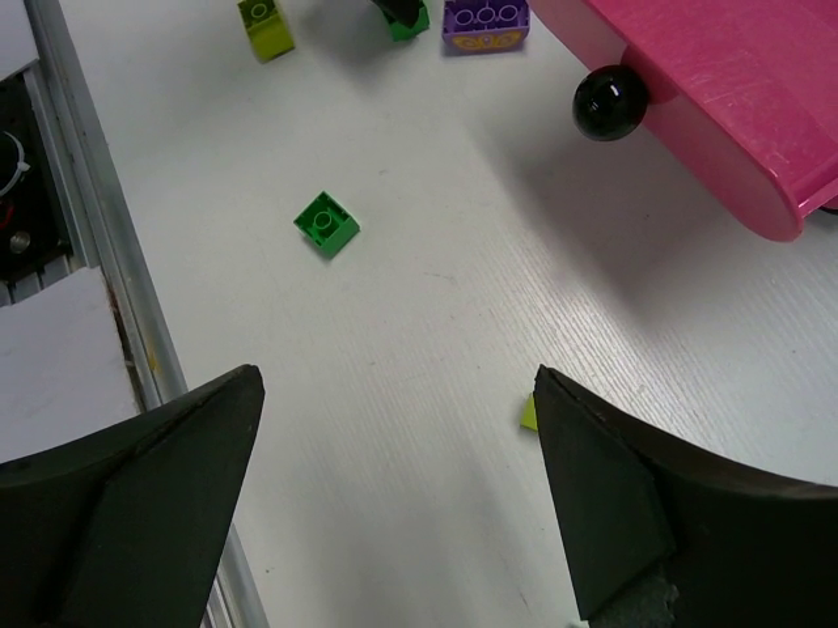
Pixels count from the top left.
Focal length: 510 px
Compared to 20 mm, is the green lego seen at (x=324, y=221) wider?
yes

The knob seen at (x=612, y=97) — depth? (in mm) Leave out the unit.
215

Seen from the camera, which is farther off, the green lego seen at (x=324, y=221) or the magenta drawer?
green lego

